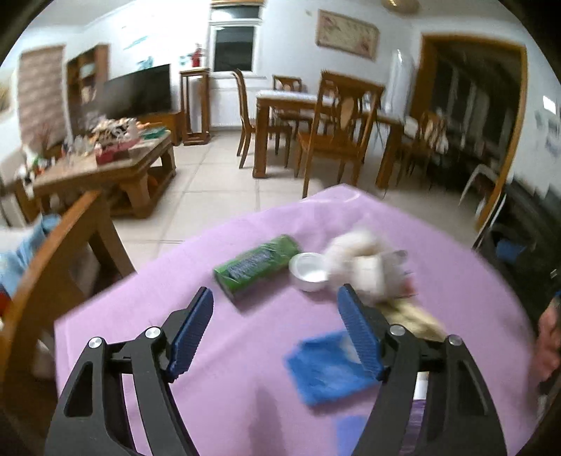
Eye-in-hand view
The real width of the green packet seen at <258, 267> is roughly 30 mm.
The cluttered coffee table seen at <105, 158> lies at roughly 1117 mm from the camera.
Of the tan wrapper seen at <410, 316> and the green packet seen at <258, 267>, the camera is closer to the tan wrapper.
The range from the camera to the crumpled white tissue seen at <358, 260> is 160 mm.
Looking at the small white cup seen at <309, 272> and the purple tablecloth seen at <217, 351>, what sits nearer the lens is the purple tablecloth.
